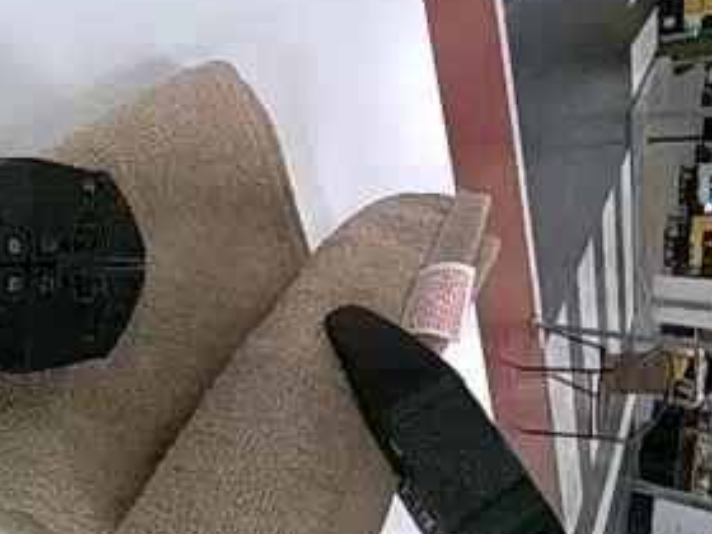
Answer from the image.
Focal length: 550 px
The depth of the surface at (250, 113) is 26 cm.
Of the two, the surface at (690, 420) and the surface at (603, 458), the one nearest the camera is the surface at (603, 458).
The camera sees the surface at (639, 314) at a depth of 716 cm.
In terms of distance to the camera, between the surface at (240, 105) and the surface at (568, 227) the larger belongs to the surface at (568, 227).
